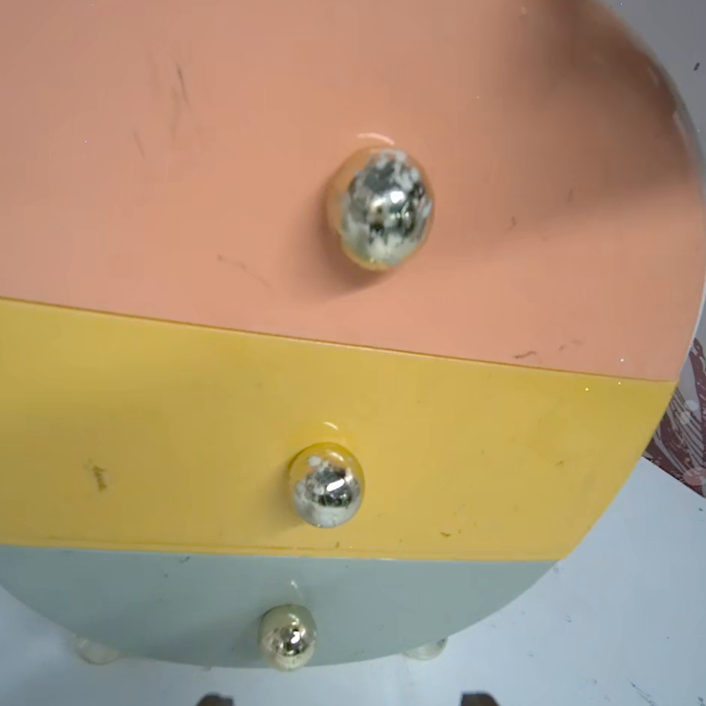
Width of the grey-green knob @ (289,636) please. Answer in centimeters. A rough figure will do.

2 cm or so.

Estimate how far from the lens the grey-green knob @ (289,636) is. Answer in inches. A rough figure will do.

About 7 in.

